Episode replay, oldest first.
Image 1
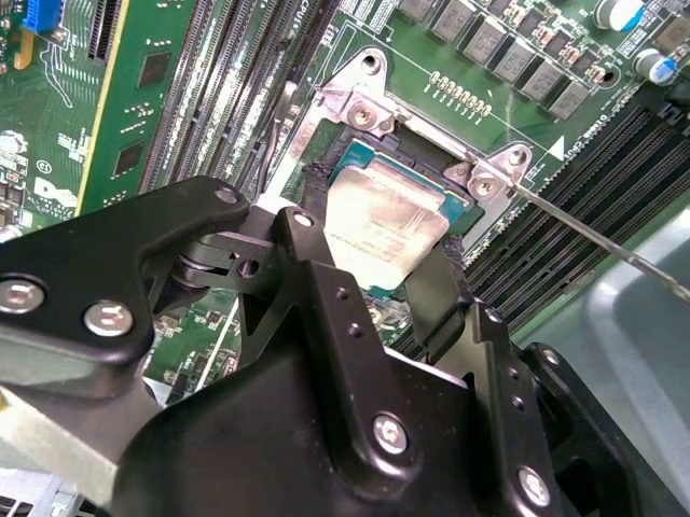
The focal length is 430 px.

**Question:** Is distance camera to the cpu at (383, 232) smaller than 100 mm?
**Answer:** No.

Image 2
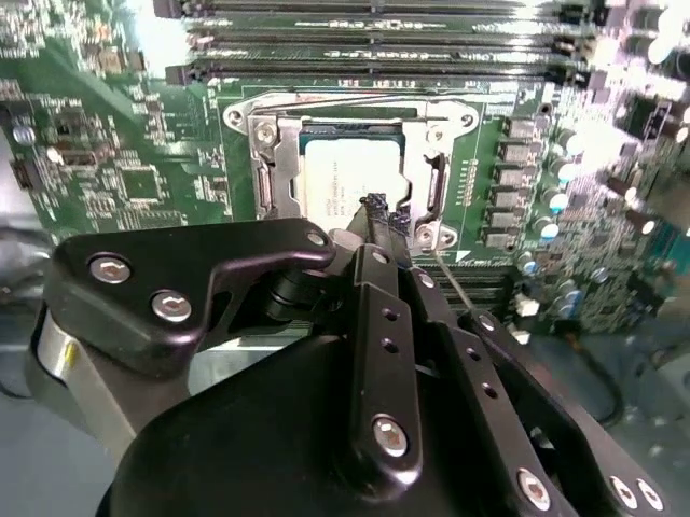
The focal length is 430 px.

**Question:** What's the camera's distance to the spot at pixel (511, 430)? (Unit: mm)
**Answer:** The spot at pixel (511, 430) sits about 74 mm away.

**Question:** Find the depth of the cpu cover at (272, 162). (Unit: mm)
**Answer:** Maybe 179 mm.

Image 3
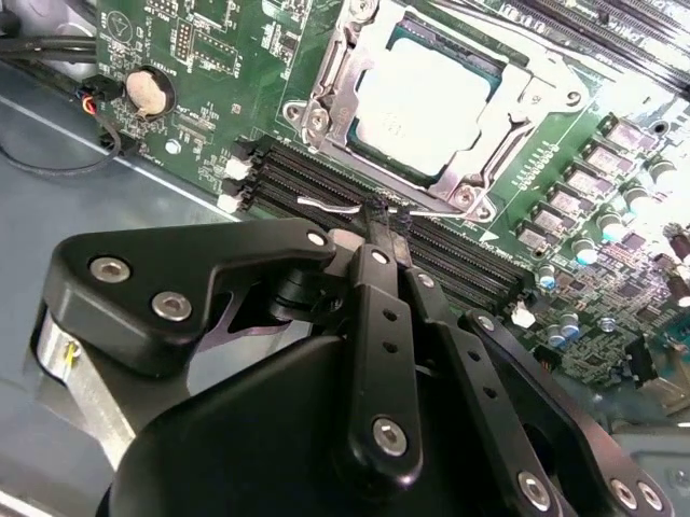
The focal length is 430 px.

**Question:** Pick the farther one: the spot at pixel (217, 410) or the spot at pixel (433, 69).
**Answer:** The spot at pixel (433, 69) is deeper.

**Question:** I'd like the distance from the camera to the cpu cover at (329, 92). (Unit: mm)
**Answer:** It's about 170 mm away.

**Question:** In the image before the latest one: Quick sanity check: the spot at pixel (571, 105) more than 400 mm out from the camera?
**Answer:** No.

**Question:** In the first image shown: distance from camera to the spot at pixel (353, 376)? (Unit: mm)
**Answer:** Roughly 67 mm from the viewpoint.

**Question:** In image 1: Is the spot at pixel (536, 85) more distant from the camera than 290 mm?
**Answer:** No.

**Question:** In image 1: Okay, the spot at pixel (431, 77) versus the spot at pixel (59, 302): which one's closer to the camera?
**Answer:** the spot at pixel (59, 302)

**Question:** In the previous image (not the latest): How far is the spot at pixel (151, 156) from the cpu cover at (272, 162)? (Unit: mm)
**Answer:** approx 52 mm

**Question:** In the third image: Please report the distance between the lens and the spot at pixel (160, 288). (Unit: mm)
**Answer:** Around 73 mm.

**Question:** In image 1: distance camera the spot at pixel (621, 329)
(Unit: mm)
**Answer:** Maybe 154 mm.

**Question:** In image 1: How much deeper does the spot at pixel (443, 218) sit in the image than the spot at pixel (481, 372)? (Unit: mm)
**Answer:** Estimated 48 mm.

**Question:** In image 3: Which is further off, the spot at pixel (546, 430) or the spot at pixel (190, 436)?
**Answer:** The spot at pixel (546, 430), by depth.

